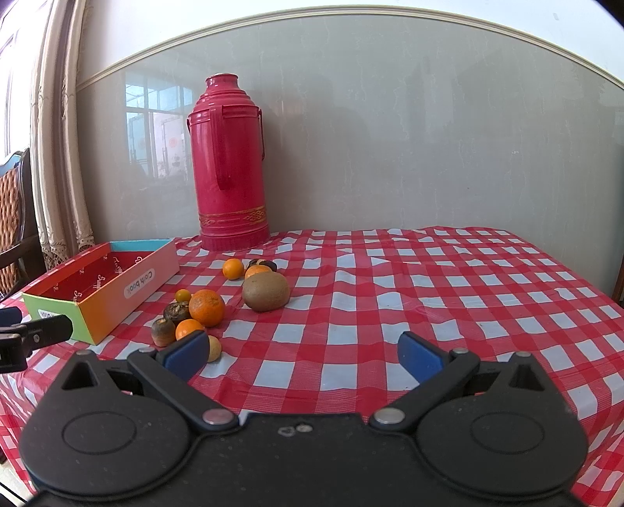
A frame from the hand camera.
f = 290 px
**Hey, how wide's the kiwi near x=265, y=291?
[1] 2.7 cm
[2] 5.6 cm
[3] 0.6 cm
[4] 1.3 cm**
2

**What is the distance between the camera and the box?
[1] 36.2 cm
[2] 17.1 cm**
1

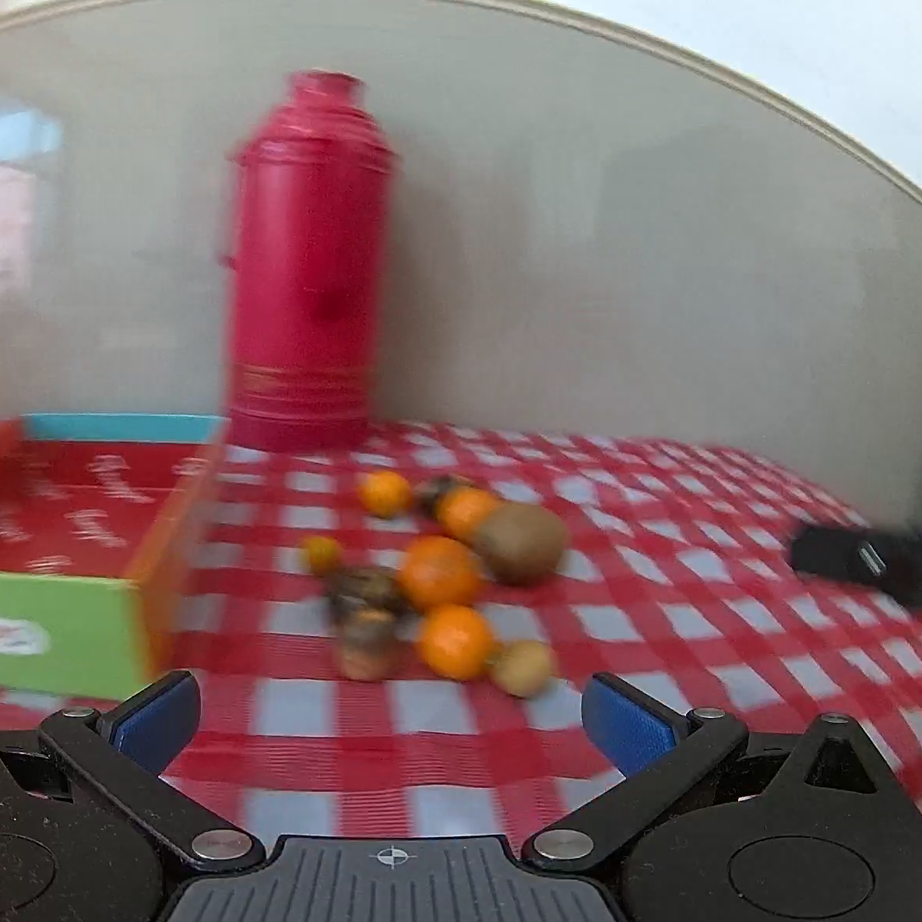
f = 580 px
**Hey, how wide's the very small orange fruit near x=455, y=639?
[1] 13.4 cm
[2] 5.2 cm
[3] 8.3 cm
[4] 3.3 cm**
4

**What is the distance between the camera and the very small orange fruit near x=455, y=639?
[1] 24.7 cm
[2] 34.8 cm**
1

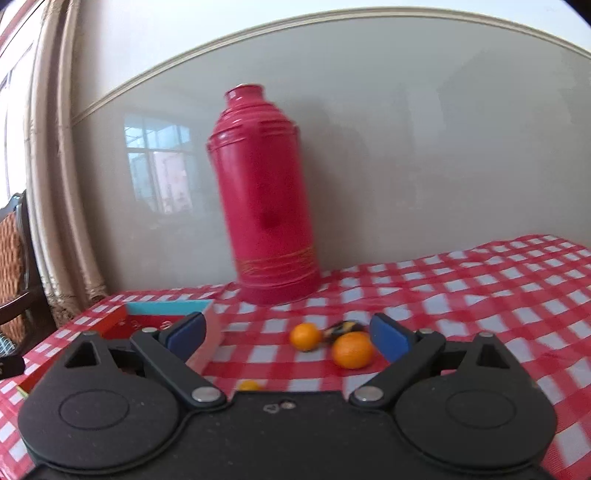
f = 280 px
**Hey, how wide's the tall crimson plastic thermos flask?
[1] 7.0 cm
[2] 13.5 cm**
2

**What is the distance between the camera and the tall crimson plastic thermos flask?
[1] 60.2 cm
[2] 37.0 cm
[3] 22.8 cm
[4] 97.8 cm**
2

